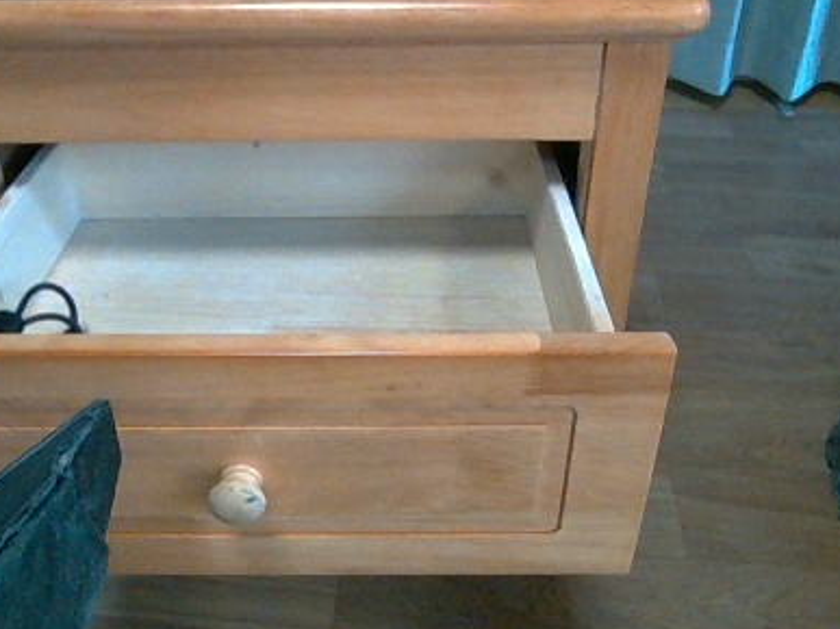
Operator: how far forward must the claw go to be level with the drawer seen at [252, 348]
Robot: About 20.5 centimetres along the axis.
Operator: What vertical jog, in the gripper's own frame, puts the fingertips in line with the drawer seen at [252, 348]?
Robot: Shift 15.0 centimetres down.
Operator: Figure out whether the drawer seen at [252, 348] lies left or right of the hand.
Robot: Left, I think.
